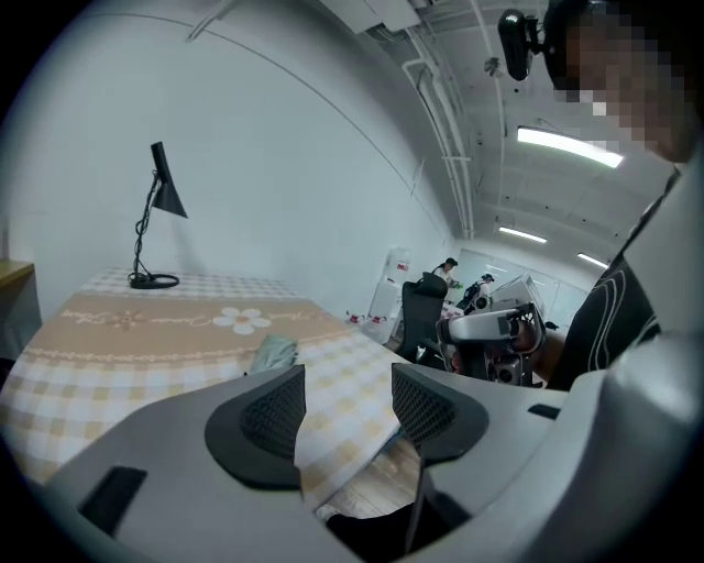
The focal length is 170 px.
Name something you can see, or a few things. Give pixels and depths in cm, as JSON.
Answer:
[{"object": "umbrella", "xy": [273, 355], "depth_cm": 29.0}]

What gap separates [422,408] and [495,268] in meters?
5.68

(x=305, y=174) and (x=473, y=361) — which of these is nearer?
(x=473, y=361)

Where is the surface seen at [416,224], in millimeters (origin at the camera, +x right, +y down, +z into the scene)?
(1020, -913, 2441)

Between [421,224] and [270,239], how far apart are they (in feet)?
8.01

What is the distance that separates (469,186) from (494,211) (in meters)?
2.47

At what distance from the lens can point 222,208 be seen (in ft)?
2.40

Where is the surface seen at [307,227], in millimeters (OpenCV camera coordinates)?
(-322, -408, 1159)

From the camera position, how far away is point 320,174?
1089mm

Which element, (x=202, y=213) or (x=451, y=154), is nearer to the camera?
(x=202, y=213)

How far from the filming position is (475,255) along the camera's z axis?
430.6 cm

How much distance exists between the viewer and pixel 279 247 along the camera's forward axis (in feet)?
3.45

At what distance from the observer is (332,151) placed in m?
1.08

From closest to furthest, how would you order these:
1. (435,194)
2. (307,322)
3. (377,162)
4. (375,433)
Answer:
(375,433) < (307,322) < (377,162) < (435,194)

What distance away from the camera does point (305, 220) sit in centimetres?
112.9

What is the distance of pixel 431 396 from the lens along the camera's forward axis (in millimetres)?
61

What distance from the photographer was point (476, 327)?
5.14 inches

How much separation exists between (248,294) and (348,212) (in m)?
1.07
